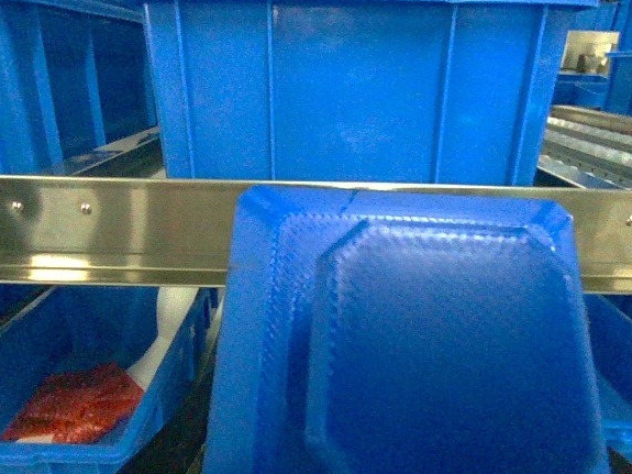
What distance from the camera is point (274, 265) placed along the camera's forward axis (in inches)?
2.69

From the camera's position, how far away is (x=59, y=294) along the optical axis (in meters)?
0.98

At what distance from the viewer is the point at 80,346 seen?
1.03 meters

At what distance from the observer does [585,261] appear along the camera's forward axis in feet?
1.12

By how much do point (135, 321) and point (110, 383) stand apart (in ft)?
0.51

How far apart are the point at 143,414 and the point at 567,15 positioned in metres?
0.67

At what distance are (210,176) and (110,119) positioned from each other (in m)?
0.23

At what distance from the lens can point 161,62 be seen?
34.1 cm

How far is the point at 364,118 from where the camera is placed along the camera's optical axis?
351mm

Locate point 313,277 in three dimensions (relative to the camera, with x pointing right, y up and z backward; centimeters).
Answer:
(0.0, -0.6, -6.7)

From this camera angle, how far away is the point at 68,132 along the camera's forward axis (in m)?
0.44

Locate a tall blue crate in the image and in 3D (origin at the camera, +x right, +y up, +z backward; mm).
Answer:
(341,90), at (20, 113, -344)

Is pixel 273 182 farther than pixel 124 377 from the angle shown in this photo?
No

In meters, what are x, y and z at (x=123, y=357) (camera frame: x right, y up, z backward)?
(-0.442, -0.280, -1.033)

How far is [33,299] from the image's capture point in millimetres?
950

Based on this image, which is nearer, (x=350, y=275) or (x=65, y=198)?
(x=350, y=275)

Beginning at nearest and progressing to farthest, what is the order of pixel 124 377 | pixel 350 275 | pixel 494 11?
pixel 350 275 < pixel 494 11 < pixel 124 377

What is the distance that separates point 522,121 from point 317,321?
343 millimetres
